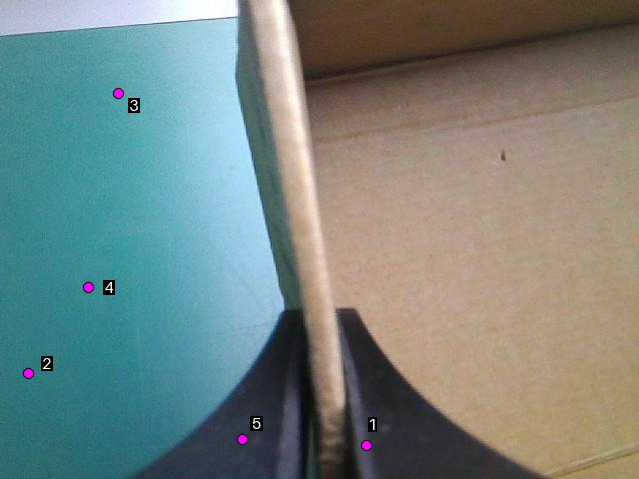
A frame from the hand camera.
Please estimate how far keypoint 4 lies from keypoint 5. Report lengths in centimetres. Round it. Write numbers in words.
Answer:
Thirty-three centimetres
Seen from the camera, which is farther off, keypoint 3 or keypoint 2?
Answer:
Keypoint 3
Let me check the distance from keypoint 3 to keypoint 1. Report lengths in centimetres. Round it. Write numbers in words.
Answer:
Forty-five centimetres
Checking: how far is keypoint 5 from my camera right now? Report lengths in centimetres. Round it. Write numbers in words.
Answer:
Seven centimetres
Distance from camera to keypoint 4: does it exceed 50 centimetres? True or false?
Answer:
False
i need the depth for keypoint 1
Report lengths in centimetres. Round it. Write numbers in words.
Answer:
Six centimetres
